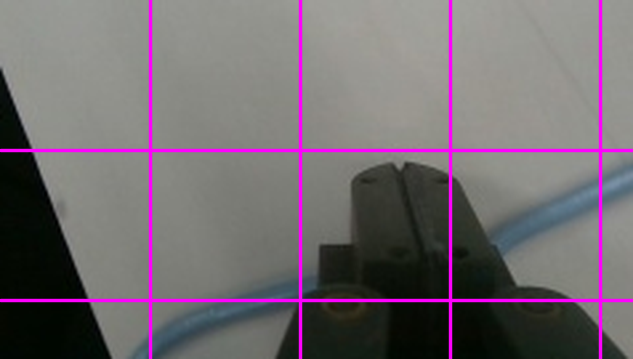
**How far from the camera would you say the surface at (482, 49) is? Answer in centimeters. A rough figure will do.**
11 cm

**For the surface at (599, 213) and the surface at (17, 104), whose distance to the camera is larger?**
the surface at (17, 104)

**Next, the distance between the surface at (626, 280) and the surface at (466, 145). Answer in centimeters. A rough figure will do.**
4 cm

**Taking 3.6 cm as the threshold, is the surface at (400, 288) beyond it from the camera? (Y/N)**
Y

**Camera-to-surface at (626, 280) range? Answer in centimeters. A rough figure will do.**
10 cm

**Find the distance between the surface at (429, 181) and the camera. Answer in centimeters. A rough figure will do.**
11 cm

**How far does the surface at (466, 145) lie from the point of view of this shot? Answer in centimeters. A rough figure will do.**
11 cm

